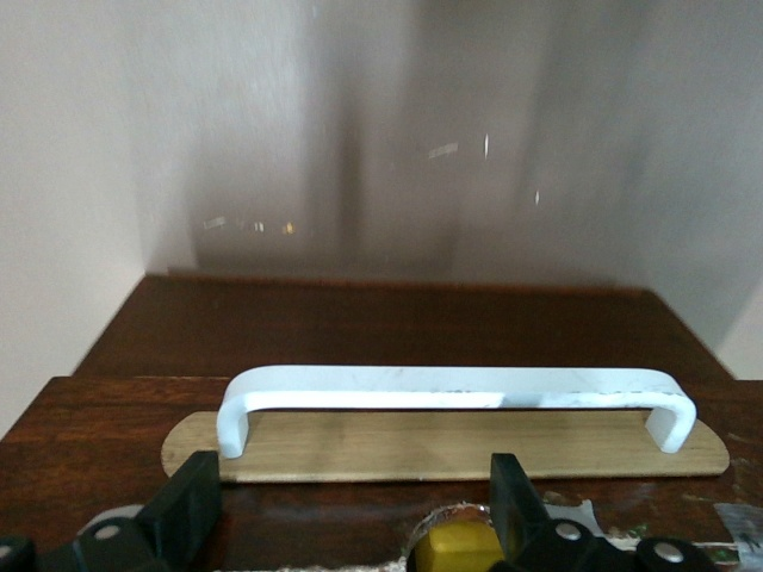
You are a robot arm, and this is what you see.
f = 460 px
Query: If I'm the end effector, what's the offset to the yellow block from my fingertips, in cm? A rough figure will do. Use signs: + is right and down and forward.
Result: (+3, +1, -3)
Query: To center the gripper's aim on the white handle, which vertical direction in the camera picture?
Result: up
